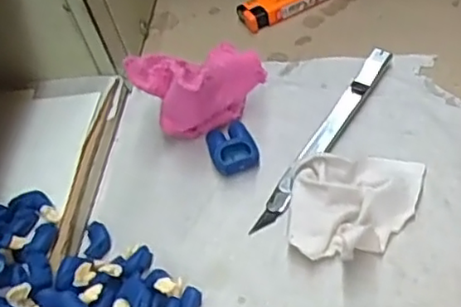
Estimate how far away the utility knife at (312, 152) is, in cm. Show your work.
Opposite edges: (386, 51), (257, 232)
Real size across the line of sight ≈ 12.0 cm
Size in pixels = √((386 - 257)² + (232 - 51)²) = 222 px
Focal length ≈ 630 px
Distance = focal length × real size / size in pixels = 630 × 12.0 / 222 = 34.1 cm
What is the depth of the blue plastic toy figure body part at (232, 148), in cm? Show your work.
Opposite edges: (229, 124), (249, 171)
Real size across the line of sight ≈ 2.7 cm
Size in pixels = √((249 - 229)² + (171 - 124)²) = 51 px
Distance = focal length × real size / size in pixels = 630 × 2.7 / 51 = 33.4 cm
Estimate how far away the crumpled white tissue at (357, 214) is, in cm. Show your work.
Opposite edges: (289, 207), (417, 207)
Real size across the line of sight ≈ 6.2 cm
Size in pixels = 417 - 289 = 128 px
Distance = focal length × real size / size in pixels = 630 × 6.2 / 128 = 30.5 cm
